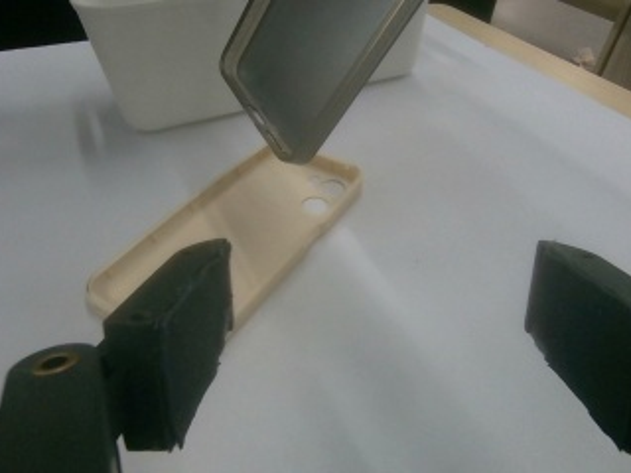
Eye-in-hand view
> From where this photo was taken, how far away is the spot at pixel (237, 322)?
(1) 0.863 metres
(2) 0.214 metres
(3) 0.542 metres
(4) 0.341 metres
2
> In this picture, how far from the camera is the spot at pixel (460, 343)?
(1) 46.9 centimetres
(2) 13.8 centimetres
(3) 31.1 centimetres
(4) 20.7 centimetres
4
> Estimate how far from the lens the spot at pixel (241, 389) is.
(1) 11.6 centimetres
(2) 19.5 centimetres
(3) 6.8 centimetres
2
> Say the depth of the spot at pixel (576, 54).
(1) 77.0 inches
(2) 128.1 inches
1
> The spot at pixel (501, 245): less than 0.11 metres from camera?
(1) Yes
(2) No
2
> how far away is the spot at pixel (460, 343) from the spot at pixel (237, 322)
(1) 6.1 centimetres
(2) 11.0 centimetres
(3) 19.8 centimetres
2
